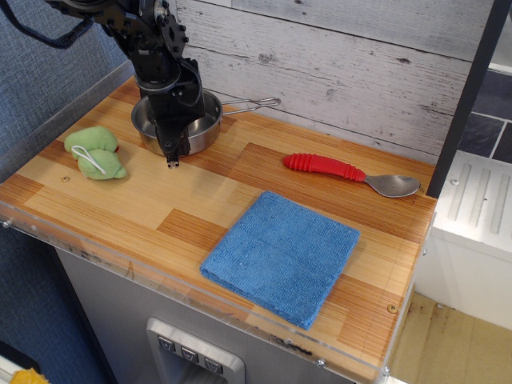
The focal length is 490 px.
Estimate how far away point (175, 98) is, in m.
0.43
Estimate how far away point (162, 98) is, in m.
0.43
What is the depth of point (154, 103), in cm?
43.0
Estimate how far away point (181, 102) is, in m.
0.43
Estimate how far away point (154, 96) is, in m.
0.42
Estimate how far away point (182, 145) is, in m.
0.47
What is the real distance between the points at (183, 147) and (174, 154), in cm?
4.8
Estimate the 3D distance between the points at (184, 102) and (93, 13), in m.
0.15
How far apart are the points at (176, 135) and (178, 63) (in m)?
0.07
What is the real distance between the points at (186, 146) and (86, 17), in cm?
17.2
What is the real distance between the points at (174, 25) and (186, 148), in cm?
13.3
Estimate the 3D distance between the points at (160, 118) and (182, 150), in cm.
5.6
